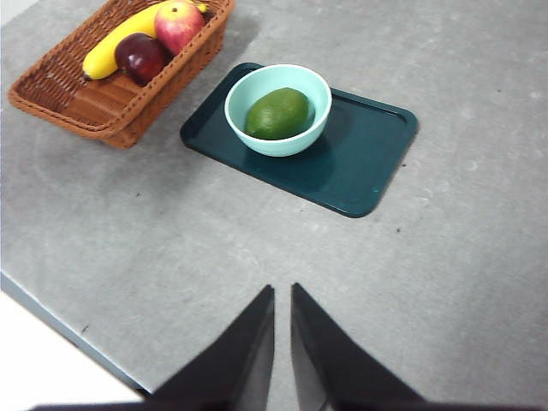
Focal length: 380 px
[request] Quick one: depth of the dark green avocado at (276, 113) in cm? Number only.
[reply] 42.6
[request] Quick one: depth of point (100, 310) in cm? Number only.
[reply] 38.9
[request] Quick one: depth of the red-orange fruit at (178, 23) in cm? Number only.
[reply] 51.0
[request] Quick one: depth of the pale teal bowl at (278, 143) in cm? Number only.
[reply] 40.2
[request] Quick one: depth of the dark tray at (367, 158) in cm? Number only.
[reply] 44.5
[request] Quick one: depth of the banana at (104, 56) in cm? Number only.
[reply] 51.9
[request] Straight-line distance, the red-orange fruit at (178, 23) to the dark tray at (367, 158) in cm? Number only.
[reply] 30.6
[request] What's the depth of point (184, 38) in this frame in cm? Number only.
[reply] 51.3
